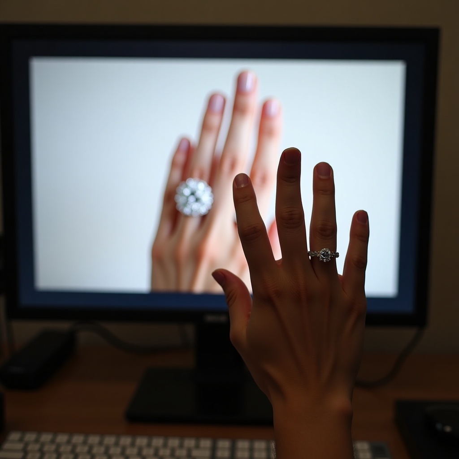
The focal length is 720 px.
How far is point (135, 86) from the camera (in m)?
0.970
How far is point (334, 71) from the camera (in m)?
0.961
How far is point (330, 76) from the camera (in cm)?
96.0
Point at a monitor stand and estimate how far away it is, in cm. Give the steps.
Pixel: (202, 387)
Edges: (132, 399), (252, 379)
Size in pixels = √((252 − 132)² + (399 − 379)²) = 122 px
True size ≈ 17.0 cm
Depth = focal length × true size / size in pixels = 720 × 17.0 / 122 = 100.3 cm
